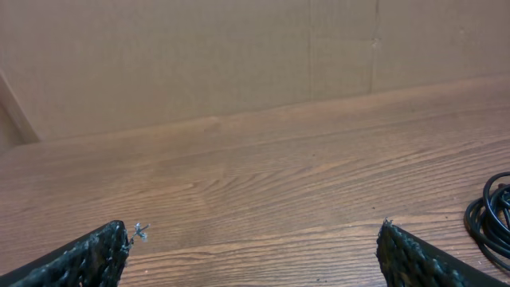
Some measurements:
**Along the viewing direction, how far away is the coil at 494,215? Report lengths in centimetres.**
25.3 centimetres, roughly.

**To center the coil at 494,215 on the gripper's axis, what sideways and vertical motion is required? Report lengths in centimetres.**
Go 23.6 centimetres right and 10.3 centimetres down.

